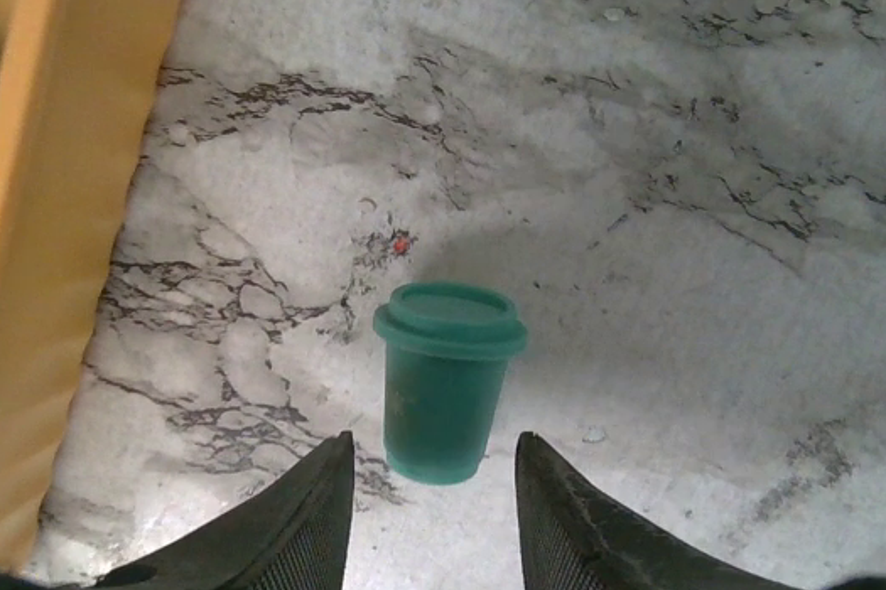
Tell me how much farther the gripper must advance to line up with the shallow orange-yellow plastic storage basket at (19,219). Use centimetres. 1.7 centimetres
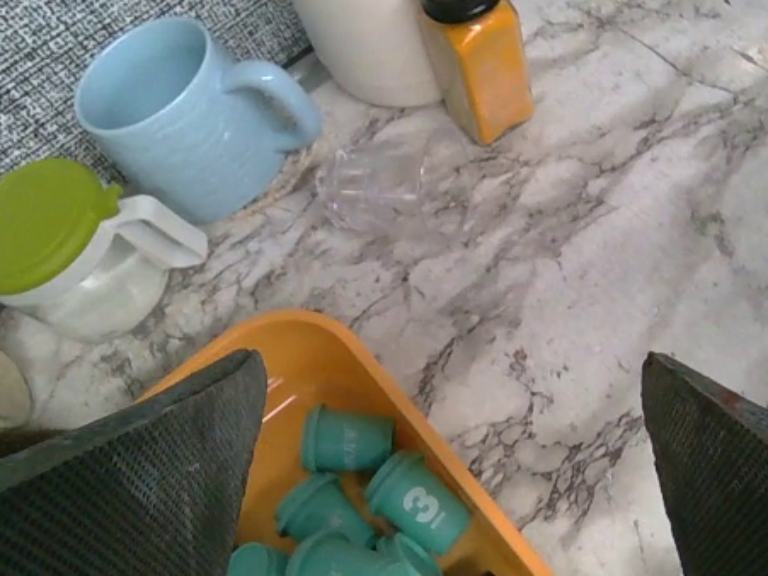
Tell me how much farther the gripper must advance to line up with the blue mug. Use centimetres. 22.3 centimetres
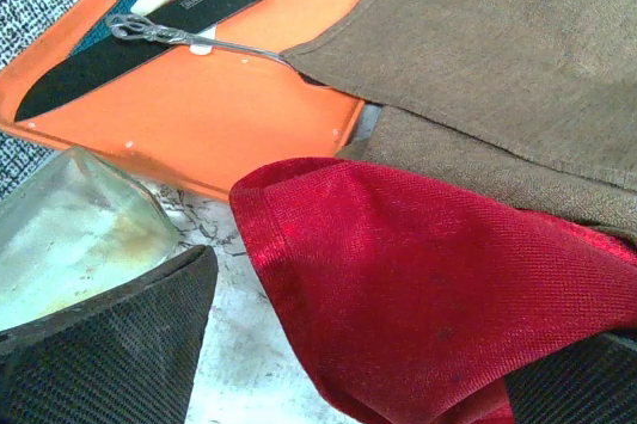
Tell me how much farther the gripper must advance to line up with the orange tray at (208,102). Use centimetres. 14.9 centimetres
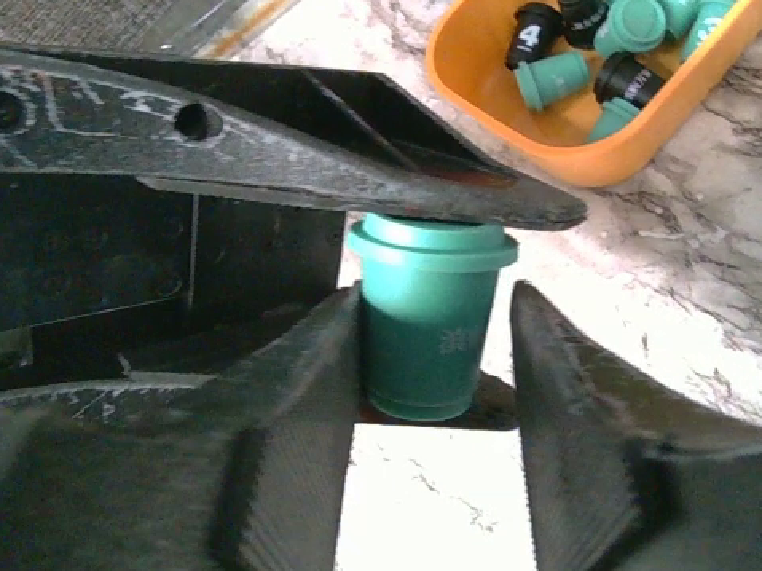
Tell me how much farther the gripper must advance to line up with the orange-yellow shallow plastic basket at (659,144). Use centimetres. 18.6 centimetres
